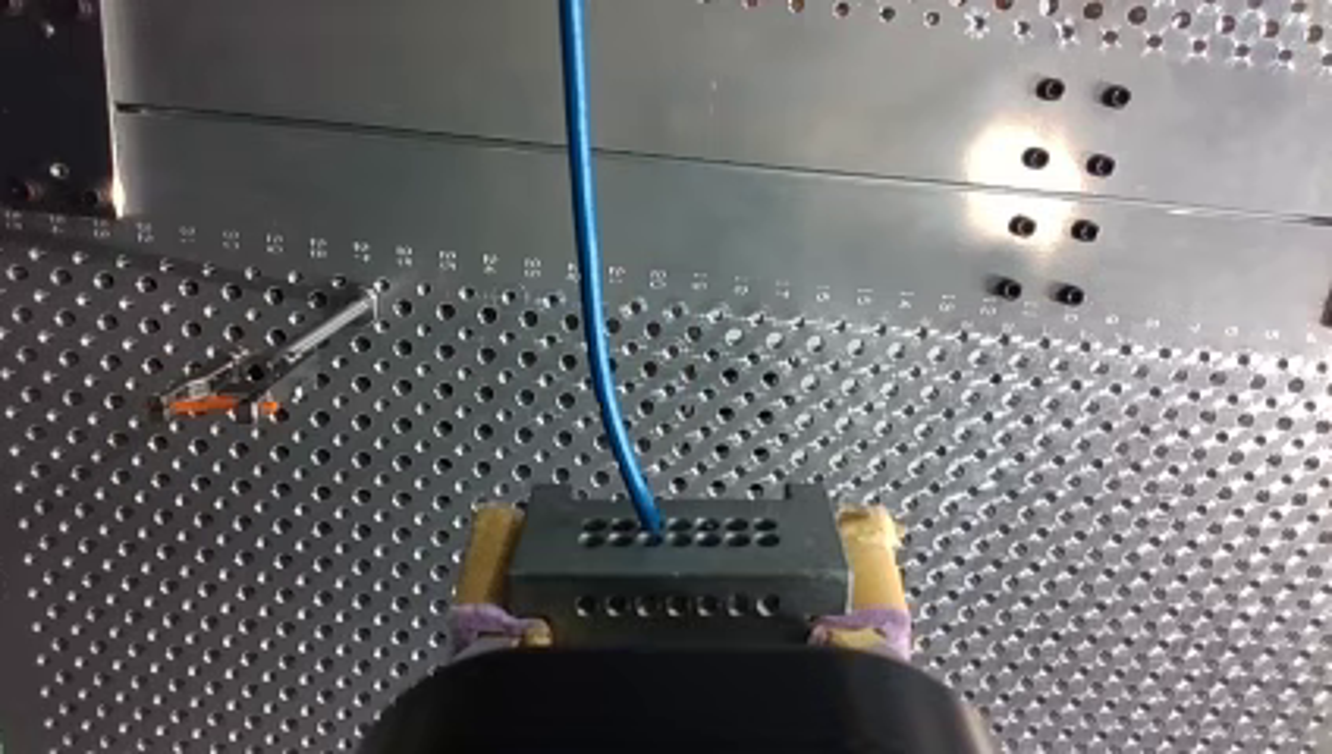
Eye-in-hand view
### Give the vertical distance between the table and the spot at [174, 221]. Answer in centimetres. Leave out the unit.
0.0

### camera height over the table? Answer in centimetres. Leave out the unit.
44.8

